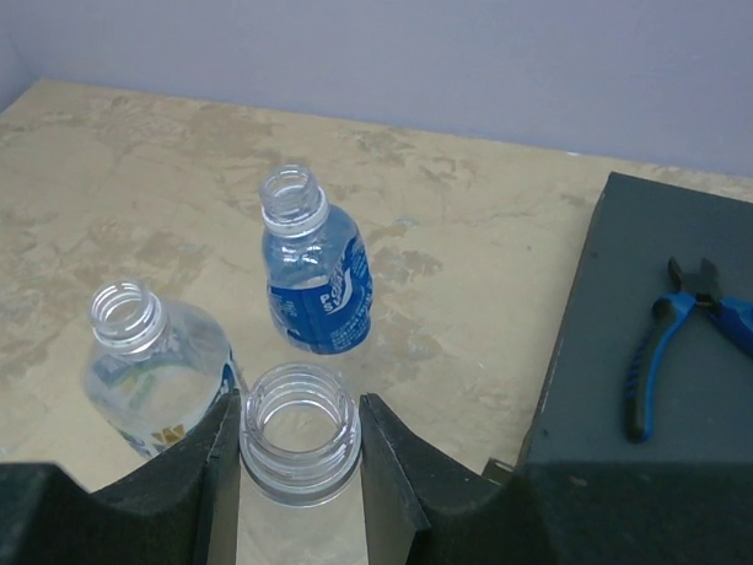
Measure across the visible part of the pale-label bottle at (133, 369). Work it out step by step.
Real span ≈ 6.8 cm
Opposite edges: (95, 407), (198, 308)
Apparent span = √((198 − 95)² + (407 − 308)²) = 143 px
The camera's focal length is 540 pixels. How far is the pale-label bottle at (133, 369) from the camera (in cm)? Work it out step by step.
Depth = focal length × real span ÷ apparent span = 540 × 6.8 ÷ 143 = 25.7 cm
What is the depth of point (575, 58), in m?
0.474
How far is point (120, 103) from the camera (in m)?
0.681
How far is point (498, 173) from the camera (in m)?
0.530
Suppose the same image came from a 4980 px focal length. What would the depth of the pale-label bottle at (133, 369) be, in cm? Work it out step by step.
Depth = focal length × real span ÷ apparent span = 4980 × 6.8 ÷ 143 = 236.8 cm
